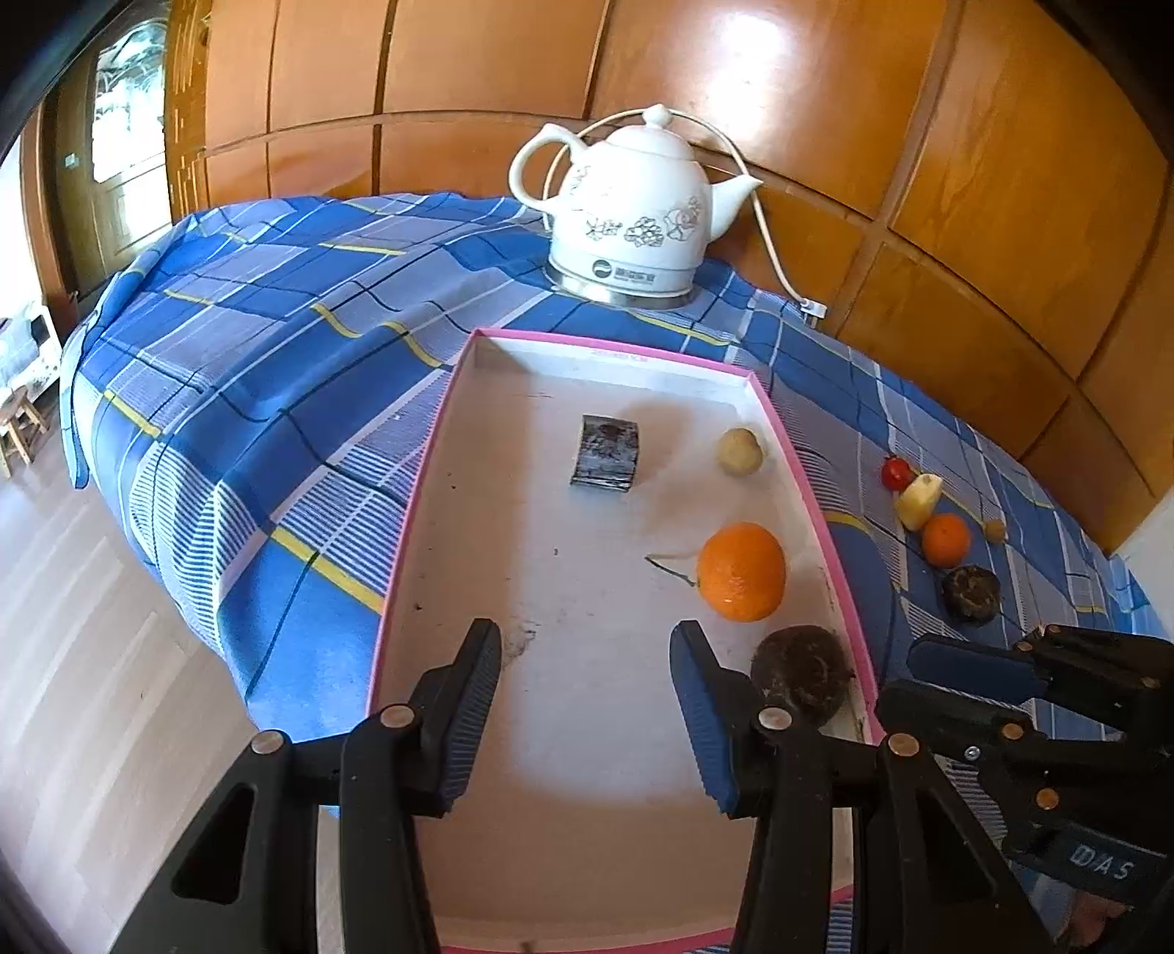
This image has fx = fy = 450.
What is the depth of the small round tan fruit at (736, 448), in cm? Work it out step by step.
Physical size: about 2.7 cm
Endpoints: (727, 430), (749, 474)
Apparent size = sqrt((749 - 727)^2 + (474 - 430)^2) = 49 px
Depth = focal length * physical size / apparent size = 450 * 2.7 / 49 = 24.8 cm
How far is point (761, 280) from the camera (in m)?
0.488
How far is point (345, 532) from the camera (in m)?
0.185
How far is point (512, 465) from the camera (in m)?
0.228
